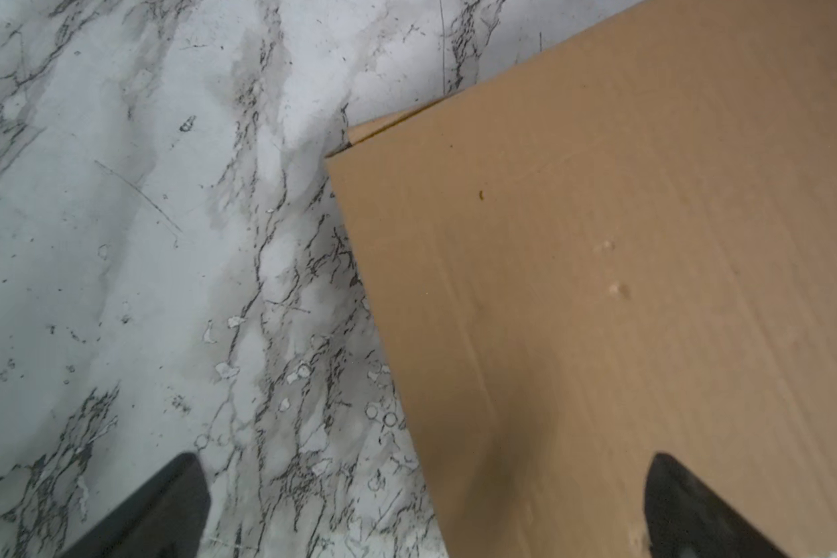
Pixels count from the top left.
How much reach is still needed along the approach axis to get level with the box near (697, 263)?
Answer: 4.1 centimeters
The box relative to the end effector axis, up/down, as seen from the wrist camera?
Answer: 2.3 centimeters up
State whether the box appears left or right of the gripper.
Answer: right
